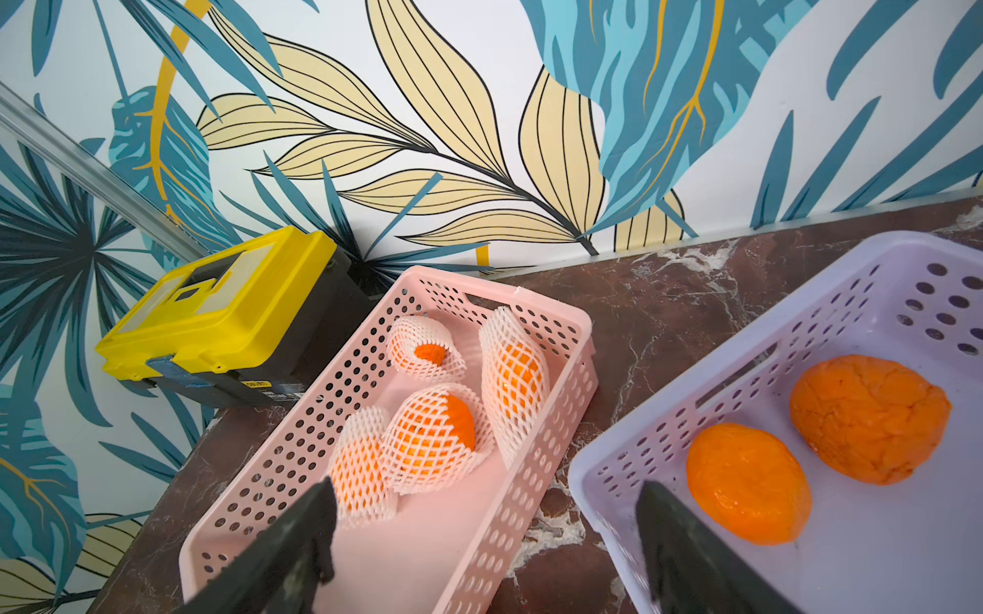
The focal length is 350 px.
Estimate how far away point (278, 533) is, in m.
0.074
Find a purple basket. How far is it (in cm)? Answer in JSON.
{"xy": [885, 551], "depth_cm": 19.3}
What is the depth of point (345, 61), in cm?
34.7
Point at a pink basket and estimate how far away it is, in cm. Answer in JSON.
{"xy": [428, 561], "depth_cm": 29.2}
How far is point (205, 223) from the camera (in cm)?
58.2
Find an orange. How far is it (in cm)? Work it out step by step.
Location: (749, 487)
Edges: (726, 528), (772, 435)
Size in the image = √((772 - 726)² + (528 - 435)²) = 104 px
True size ≈ 5.9 cm
Distance from the camera = focal length · true size / size in the image = 350 · 5.9 / 104 = 19.9 cm
